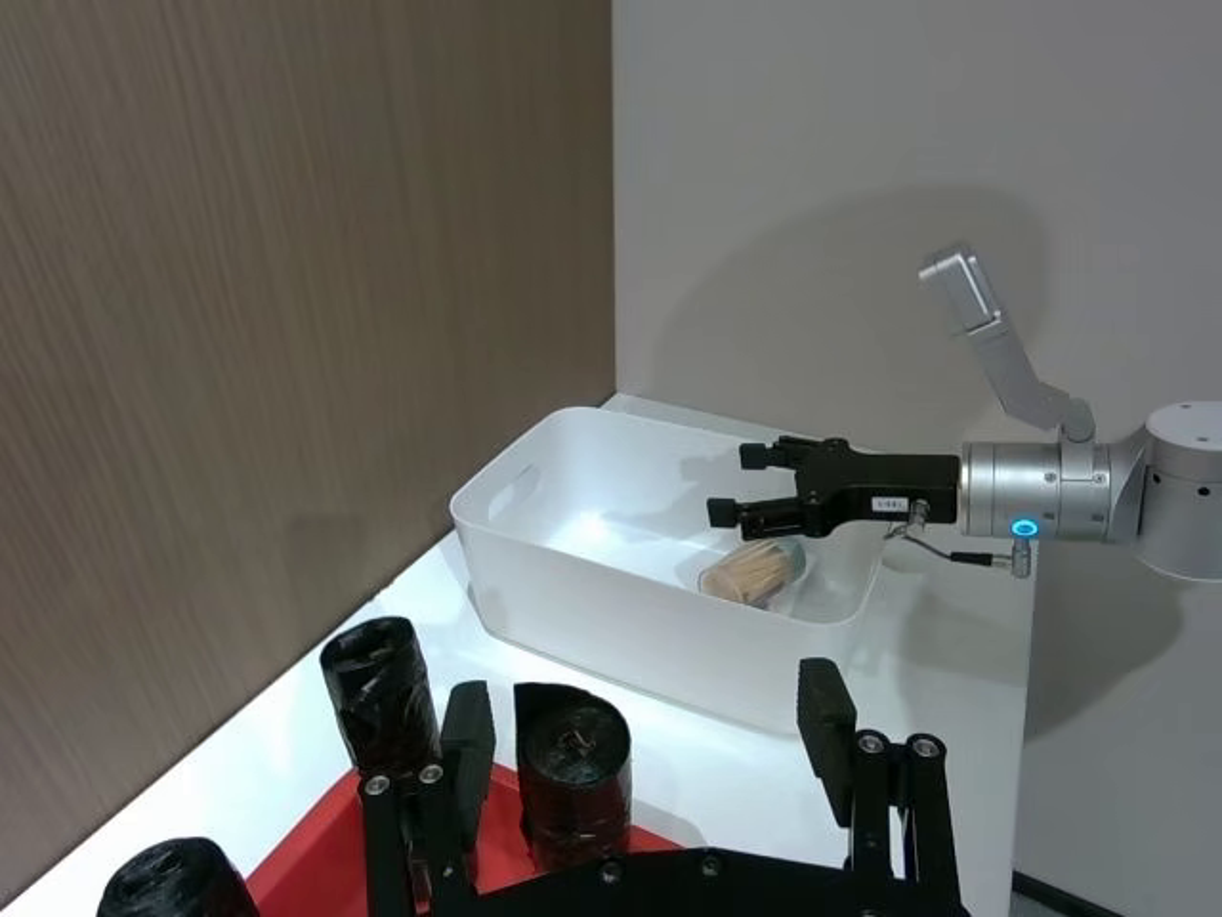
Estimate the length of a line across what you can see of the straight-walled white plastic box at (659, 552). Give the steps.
True size ≈ 21.7 cm
Endpoints: (615, 679), (702, 431)
Size in the image = √((702 - 615)² + (679 - 431)²) = 263 px
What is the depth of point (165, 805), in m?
0.478
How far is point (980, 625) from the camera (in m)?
0.604
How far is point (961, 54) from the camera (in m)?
0.625
